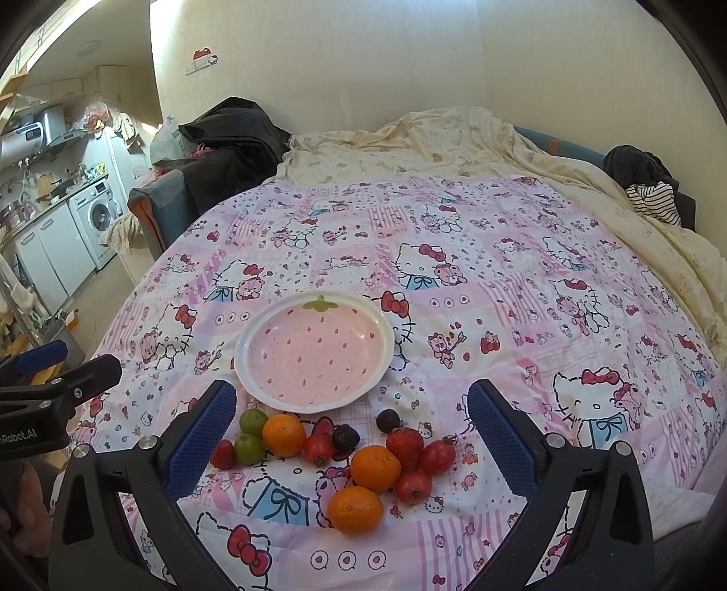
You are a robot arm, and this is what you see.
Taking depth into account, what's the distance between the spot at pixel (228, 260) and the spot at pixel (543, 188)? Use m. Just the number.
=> 0.947
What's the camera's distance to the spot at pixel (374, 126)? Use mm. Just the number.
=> 1397
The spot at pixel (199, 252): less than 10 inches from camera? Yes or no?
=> no
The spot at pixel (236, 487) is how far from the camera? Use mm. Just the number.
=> 195
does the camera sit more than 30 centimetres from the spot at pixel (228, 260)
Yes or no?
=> yes
